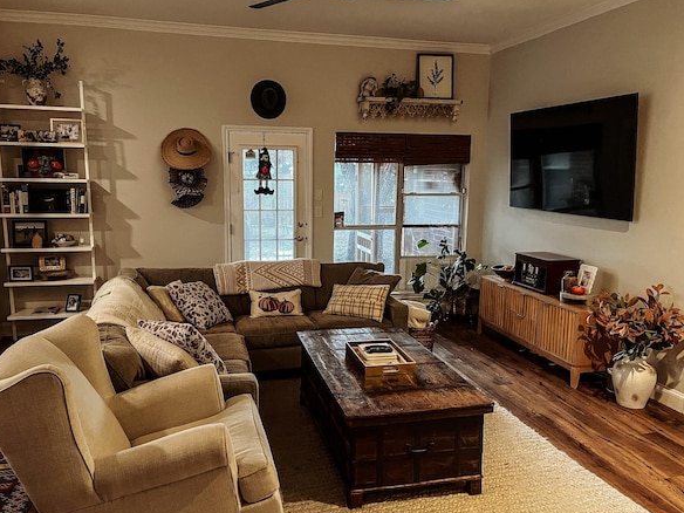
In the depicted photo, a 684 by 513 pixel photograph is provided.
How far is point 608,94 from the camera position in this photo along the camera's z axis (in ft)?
14.3

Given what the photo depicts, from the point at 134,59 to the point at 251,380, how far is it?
3.67 m

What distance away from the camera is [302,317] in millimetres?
4345

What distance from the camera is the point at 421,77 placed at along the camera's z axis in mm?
5786

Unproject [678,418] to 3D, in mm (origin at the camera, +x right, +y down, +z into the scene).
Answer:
(2178, 1050, 3688)

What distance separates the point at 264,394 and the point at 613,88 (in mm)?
3457

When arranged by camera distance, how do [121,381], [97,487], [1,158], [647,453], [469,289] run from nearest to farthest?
1. [97,487]
2. [121,381]
3. [647,453]
4. [1,158]
5. [469,289]

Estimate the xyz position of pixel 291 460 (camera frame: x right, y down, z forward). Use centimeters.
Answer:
(-27, 109, 300)

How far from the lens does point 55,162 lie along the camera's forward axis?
4.87 meters

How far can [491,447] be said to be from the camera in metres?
3.19

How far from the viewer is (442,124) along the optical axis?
5.98 m

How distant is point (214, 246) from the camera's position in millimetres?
5516

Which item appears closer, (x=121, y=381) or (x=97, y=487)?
(x=97, y=487)

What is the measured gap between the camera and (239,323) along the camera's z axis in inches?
166

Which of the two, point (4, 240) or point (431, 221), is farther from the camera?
point (431, 221)

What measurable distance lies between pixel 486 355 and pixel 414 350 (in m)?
1.81

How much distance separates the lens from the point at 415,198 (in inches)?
240

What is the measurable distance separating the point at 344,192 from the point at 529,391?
2775mm

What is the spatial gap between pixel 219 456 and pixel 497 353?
357 centimetres

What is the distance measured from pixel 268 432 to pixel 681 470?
88.9 inches

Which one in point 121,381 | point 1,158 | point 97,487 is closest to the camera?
point 97,487

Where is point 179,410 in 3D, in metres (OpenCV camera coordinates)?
(-0.70, 0.67, 2.41)

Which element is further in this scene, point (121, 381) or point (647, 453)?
point (647, 453)
